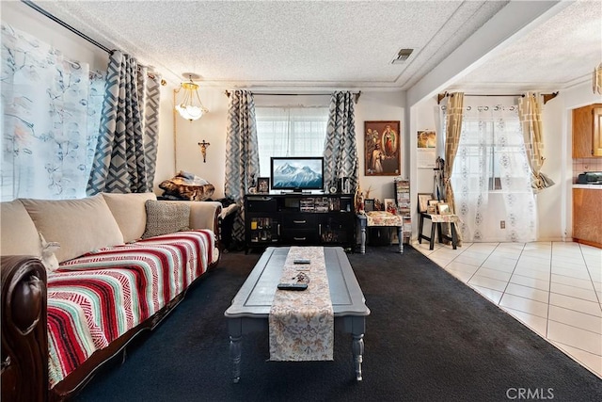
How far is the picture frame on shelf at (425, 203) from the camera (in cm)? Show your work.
Opposite edges: (424, 193), (424, 212)
Physical size parallel to the image plane ≈ 28.6 cm
Size in the image = 212 - 193 = 19 px
Focal length ≈ 280 px
Depth = focal length · physical size / size in the image = 280 · 28.6 / 19 = 421.5 cm
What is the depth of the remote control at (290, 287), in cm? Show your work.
Opposite edges: (277, 286), (307, 287)
Physical size parallel to the image plane ≈ 16.8 cm
Size in the image = √((307 - 277)² + (287 - 286)²) = 30 px
Depth = focal length · physical size / size in the image = 280 · 16.8 / 30 = 156.8 cm
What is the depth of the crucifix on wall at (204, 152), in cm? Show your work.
Opposite edges: (199, 141), (205, 162)
Physical size parallel to the image plane ≈ 32.9 cm
Size in the image = √((205 - 199)² + (162 - 141)²) = 22 px
Depth = focal length · physical size / size in the image = 280 · 32.9 / 22 = 418.7 cm
